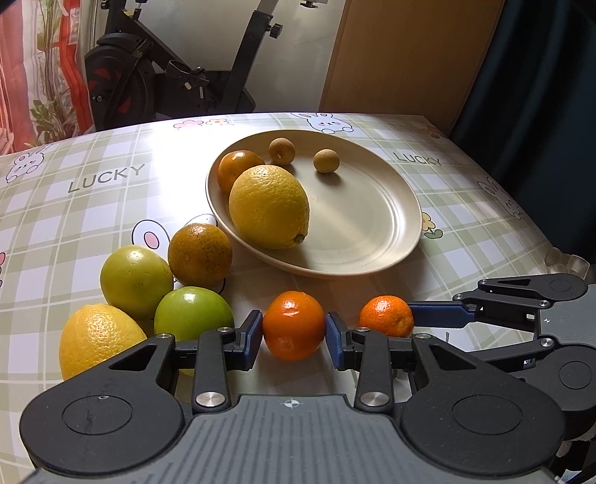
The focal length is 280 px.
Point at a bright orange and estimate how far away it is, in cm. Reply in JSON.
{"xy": [294, 324], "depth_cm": 13.4}
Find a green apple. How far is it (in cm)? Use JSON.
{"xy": [192, 312], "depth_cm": 12.6}
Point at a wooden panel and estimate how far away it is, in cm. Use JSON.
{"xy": [402, 56], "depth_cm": 42.0}
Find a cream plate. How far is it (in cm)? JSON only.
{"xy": [373, 238], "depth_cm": 23.1}
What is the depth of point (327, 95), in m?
0.521
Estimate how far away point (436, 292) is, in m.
0.210
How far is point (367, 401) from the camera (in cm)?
6.1
